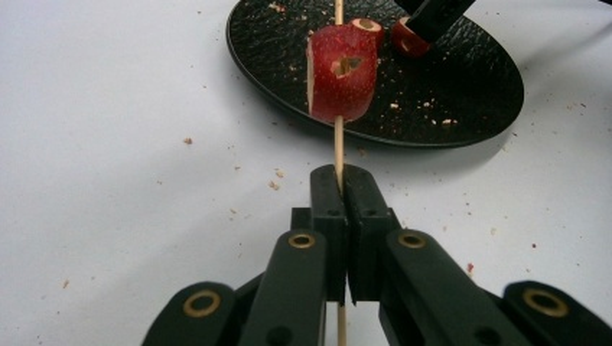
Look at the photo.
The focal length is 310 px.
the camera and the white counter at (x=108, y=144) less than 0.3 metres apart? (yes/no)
Yes.
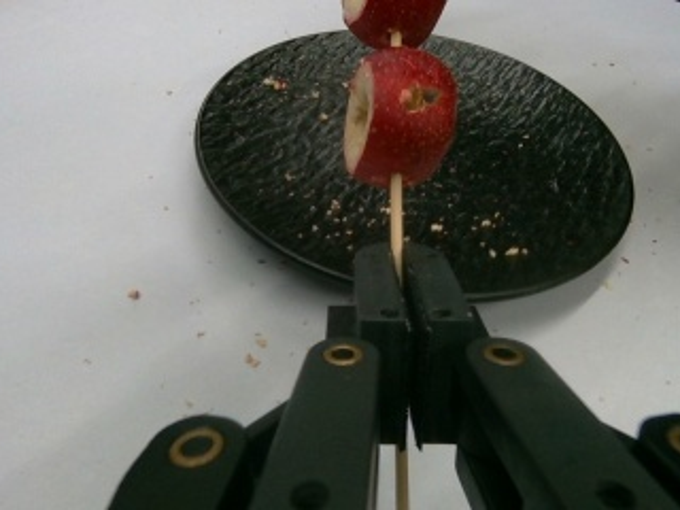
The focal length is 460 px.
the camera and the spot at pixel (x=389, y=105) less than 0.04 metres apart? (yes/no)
No.
